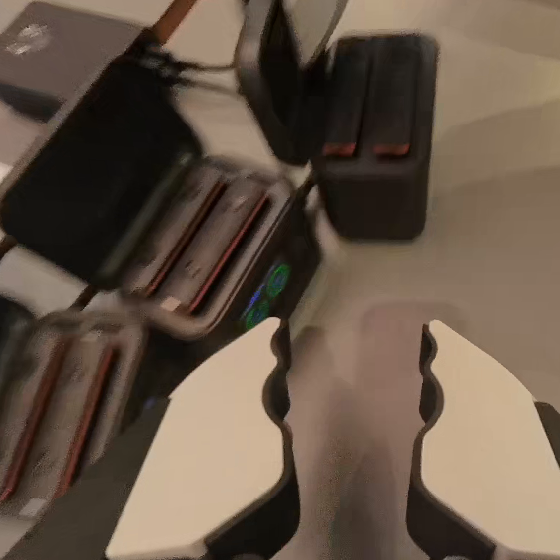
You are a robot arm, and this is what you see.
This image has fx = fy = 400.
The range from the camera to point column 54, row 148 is 0.149 meters.
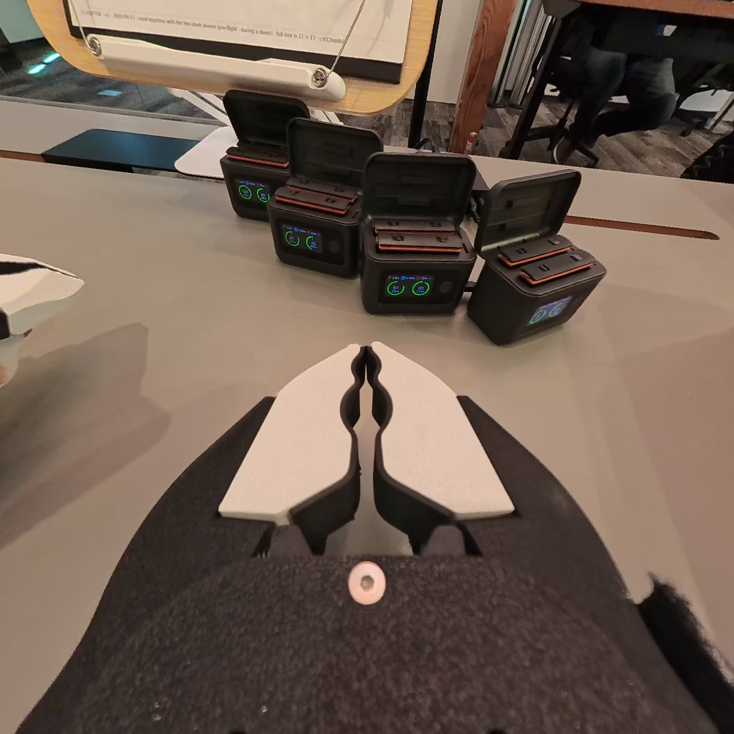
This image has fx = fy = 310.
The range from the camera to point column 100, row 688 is 0.039 meters.
